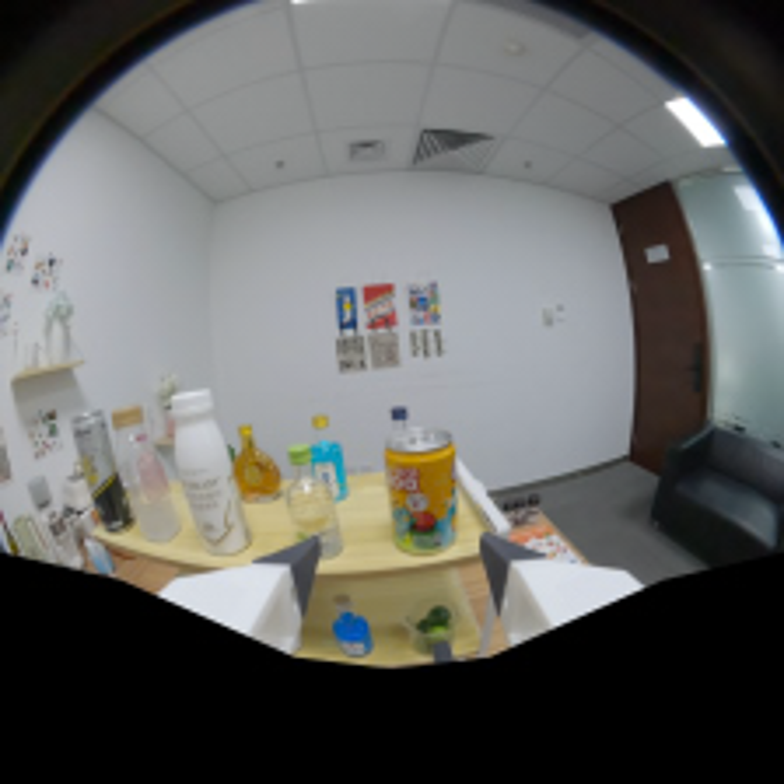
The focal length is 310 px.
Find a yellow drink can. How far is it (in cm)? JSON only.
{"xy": [421, 460], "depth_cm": 20.9}
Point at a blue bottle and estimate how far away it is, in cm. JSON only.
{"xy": [323, 456], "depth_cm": 32.2}
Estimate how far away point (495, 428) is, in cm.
215.6
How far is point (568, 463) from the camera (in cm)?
227.0
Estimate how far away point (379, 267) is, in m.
1.934
